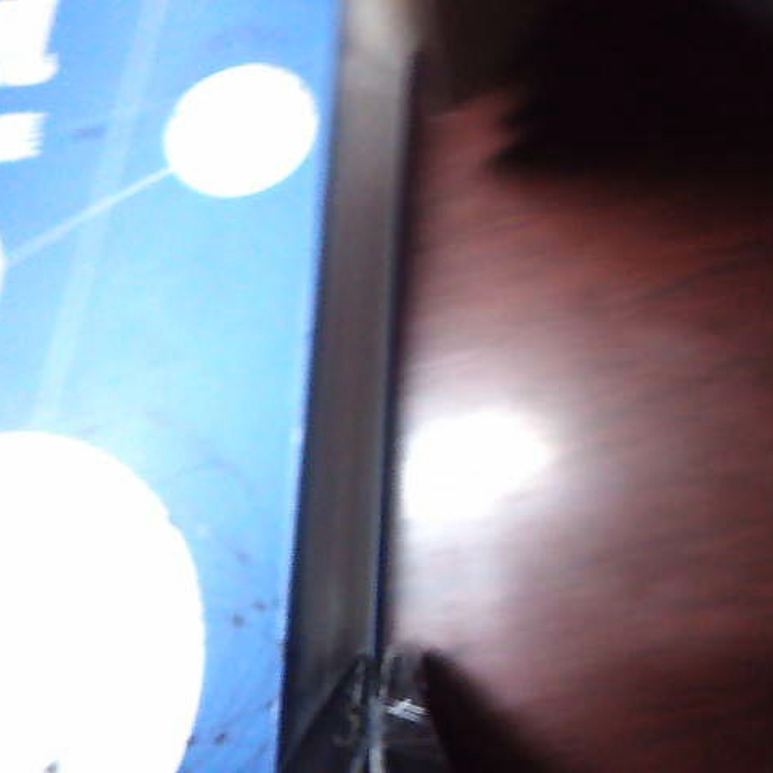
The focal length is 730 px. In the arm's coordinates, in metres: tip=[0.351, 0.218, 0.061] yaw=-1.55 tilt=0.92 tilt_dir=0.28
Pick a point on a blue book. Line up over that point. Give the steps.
Blue book: at (142, 281)
Going straight down, the gripper lands at: (410, 665)
Offset right in the picture ~ -0.037 m
Offset up in the picture ~ 0.056 m
Picture right, in the arm's axes = (cos(yaw), sin(yaw)) = (cos(-1.55), sin(-1.55)) = (0.021, -1.000)
Picture up, in the arm's axes = (-sin(yaw), cos(yaw)) = (1.000, 0.021)
Move = offset right * picture right + offset up * picture up = -0.037 * (0.021, -1.000) + 0.056 * (1.000, 0.021) = (0.055, 0.038) m
Target = tip + move = (0.351, 0.218) + (0.055, 0.038) = (0.406, 0.256) m
Distance to move = sqrt(0.055**2 + 0.038**2) = 0.067 m
Lined up before moving (within 0.02 m)? 0.067 >= 0.02, so no
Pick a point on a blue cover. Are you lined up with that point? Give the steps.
Blue cover: at (145, 337)
Going straight down, the gripper lands at: (410, 665)
Offset right in the picture ~ -0.035 m
Offset up in the picture ~ 0.047 m
Picture right, in the arm's axes = (cos(yaw), sin(yaw)) = (cos(-1.55), sin(-1.55)) = (0.021, -1.000)
Picture up, in the arm's axes = (-sin(yaw), cos(yaw)) = (1.000, 0.021)
Move = offset right * picture right + offset up * picture up = -0.035 * (0.021, -1.000) + 0.047 * (1.000, 0.021) = (0.046, 0.036) m
Target = tip + move = (0.351, 0.218) + (0.046, 0.036) = (0.397, 0.254) m
Distance to move = sqrt(0.046**2 + 0.036**2) = 0.058 m
Lined up (within 0.02 m)? 0.058 >= 0.02, so no
